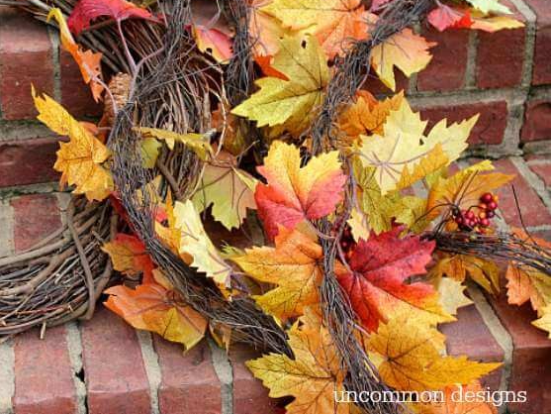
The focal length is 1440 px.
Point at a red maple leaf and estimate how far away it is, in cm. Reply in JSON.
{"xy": [386, 274], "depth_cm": 150.3}
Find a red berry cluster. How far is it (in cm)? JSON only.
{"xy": [478, 215], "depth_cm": 162.3}
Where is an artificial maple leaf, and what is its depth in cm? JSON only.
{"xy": [418, 357], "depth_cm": 144.1}
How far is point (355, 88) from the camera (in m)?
1.678
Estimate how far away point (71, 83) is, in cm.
171.4
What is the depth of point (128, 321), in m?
1.561
